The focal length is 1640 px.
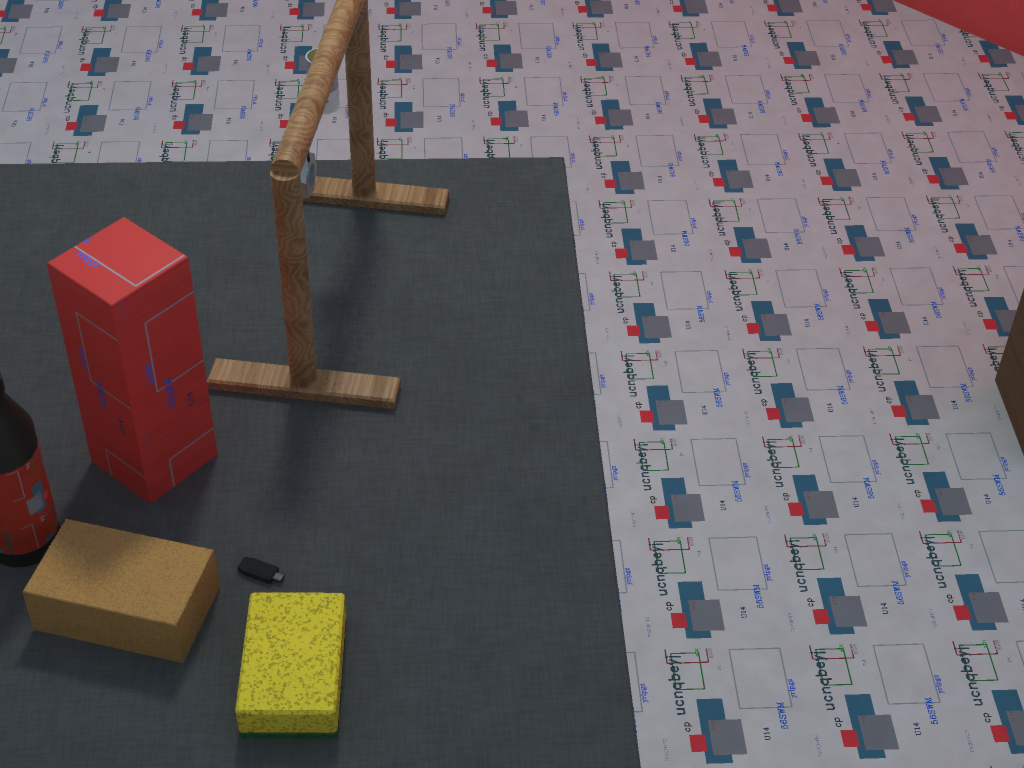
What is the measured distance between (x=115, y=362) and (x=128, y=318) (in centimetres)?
4.3

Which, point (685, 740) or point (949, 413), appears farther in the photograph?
point (949, 413)

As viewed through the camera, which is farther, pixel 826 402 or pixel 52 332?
pixel 826 402

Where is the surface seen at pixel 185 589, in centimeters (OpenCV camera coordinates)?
(-23.4, 14.7, 117.3)

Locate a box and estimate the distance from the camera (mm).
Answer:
(122,590), 1171 mm

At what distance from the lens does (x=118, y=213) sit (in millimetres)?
1552

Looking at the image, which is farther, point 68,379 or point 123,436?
point 68,379

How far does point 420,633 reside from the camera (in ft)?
3.954

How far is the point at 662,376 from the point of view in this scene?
2719 millimetres

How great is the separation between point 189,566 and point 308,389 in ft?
0.759

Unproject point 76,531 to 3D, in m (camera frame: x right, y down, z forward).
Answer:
(-0.322, 0.109, 1.209)

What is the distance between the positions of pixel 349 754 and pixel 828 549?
145.1 centimetres

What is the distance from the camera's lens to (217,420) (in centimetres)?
135.8

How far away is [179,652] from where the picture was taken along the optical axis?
3.845ft

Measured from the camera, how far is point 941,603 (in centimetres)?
238.8

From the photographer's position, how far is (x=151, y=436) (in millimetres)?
1250

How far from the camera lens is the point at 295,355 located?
1346mm

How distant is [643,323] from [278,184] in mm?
1638
